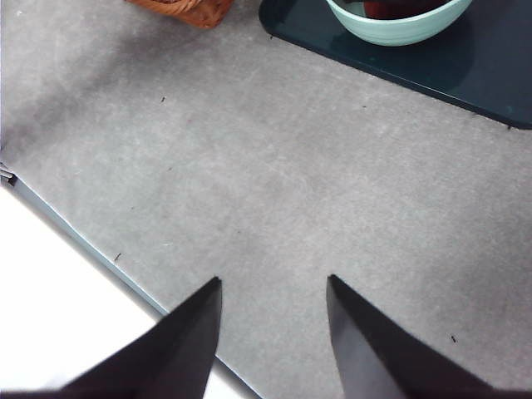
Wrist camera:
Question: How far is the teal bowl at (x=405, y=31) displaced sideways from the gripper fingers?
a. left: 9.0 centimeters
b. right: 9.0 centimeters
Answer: b

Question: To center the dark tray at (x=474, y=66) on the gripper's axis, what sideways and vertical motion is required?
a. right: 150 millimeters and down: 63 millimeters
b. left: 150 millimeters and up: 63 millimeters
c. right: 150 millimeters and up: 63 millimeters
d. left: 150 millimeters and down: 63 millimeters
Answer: c

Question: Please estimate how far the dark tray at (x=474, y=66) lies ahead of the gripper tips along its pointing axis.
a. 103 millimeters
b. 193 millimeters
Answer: b

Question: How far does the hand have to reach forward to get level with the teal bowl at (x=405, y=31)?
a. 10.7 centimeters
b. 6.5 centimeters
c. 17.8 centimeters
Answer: c

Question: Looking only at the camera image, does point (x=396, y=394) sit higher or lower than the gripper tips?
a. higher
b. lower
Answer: b

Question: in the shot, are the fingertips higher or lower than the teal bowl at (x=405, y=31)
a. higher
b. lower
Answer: b

